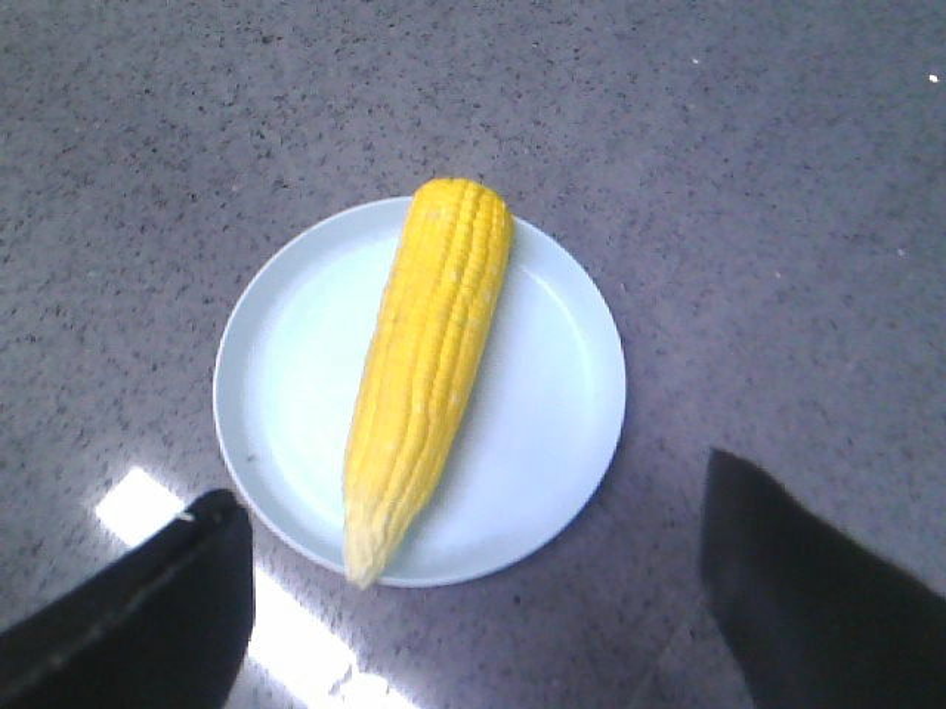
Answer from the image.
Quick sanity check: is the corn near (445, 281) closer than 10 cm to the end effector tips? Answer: Nope.
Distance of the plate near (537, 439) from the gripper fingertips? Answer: From the fingertips, the distance to the plate near (537, 439) comes to 22.0 cm.
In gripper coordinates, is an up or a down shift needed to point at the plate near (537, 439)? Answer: To aim directly at the plate near (537, 439), the end effector must shift, in its own frame, down.
